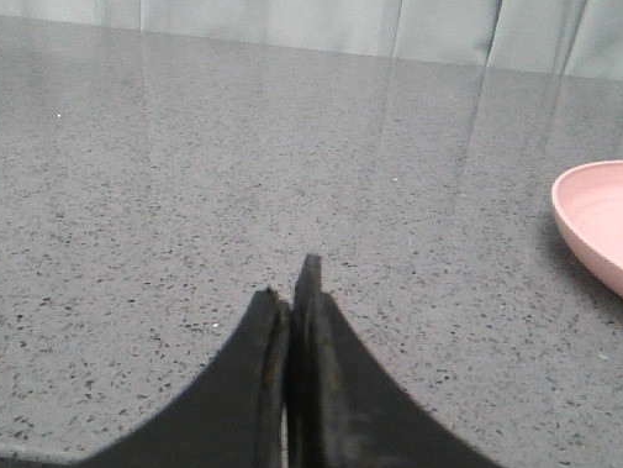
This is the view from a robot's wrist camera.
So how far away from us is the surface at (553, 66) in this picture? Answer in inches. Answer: 29.3 inches
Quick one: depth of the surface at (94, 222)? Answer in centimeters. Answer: 31.0 centimeters
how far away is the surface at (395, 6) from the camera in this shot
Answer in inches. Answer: 28.2 inches
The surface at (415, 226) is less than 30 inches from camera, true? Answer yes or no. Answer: Yes
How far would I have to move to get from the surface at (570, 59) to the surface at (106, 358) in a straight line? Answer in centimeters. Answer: 69.8 centimeters
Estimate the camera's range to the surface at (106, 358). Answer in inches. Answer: 8.8 inches
